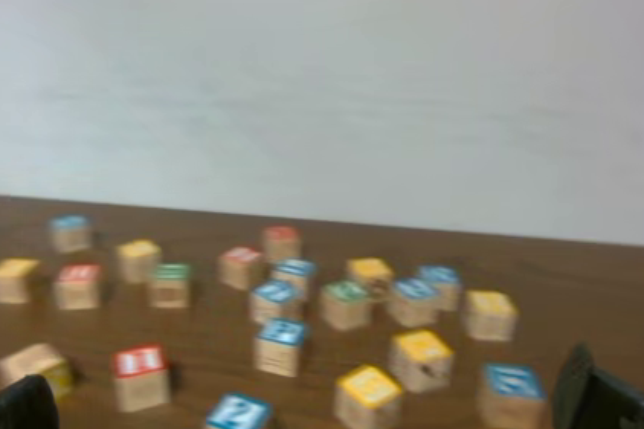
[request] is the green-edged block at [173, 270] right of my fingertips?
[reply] no
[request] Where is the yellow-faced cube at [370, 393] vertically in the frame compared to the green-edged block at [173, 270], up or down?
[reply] down
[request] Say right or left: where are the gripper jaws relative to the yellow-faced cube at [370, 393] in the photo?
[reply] left
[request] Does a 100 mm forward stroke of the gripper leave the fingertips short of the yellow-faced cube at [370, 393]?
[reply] yes
